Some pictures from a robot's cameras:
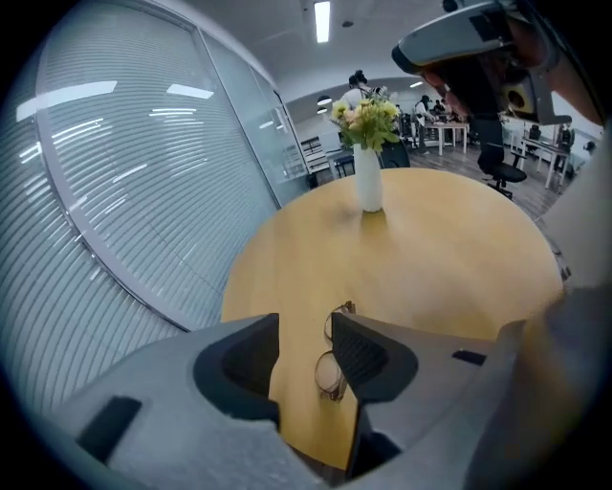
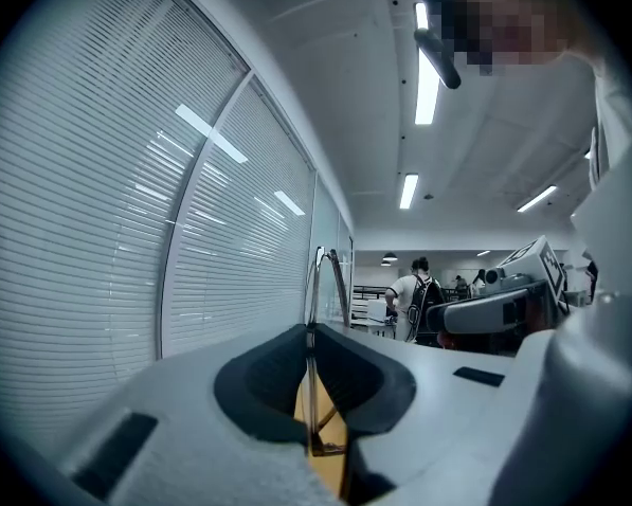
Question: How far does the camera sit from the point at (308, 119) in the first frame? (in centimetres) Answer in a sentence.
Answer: From the lens, the point at (308, 119) in the first frame is about 379.0 cm away.

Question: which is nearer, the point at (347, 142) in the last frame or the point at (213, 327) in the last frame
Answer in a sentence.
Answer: In the comparison between the point at (347, 142) in the last frame and the point at (213, 327) in the last frame, the closer to the camera is the point at (213, 327) in the last frame.

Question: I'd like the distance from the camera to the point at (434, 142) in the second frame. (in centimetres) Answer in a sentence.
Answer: The range from the camera to the point at (434, 142) in the second frame is 206.9 cm.

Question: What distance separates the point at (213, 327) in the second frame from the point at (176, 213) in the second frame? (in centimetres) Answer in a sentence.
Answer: The actual distance between the point at (213, 327) in the second frame and the point at (176, 213) in the second frame is close to 45.8 cm.

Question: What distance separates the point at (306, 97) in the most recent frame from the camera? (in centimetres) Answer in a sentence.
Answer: The picture puts the point at (306, 97) in the most recent frame at a depth of 122.4 cm.

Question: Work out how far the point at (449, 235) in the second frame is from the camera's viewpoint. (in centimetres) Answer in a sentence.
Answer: Relative to the camera, the point at (449, 235) in the second frame sits at a depth of 346.9 cm.

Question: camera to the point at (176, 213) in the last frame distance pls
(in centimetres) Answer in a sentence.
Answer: The point at (176, 213) in the last frame is at a depth of 40.6 cm.

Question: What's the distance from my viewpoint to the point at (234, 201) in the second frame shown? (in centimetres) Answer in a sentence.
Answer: The distance from the camera to the point at (234, 201) in the second frame shown is 64.4 cm.

